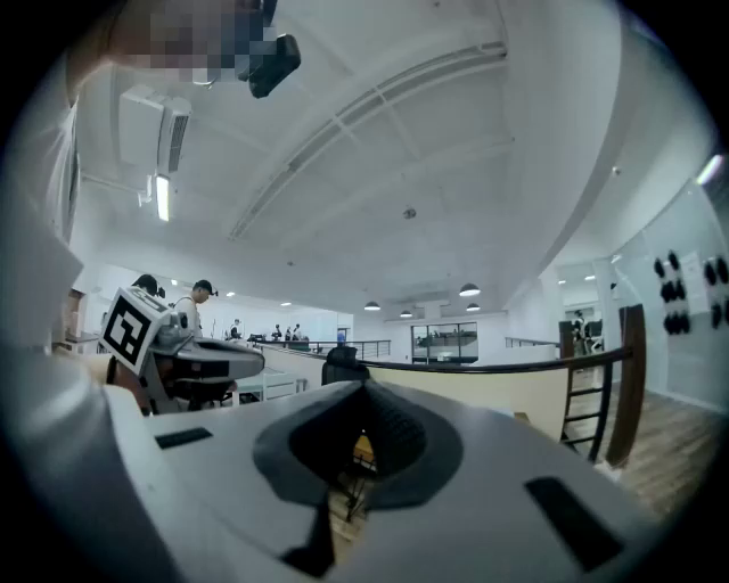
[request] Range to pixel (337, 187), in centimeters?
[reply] I'd estimate 265.7 centimeters.
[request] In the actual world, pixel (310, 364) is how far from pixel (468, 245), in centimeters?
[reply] Roughly 456.6 centimeters in a straight line.
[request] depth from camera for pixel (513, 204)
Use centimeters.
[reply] Approximately 239.9 centimeters.
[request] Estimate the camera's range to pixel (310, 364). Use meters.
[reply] I'd estimate 1.833 meters.
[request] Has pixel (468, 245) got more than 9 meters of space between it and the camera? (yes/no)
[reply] no
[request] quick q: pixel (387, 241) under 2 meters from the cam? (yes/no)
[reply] no
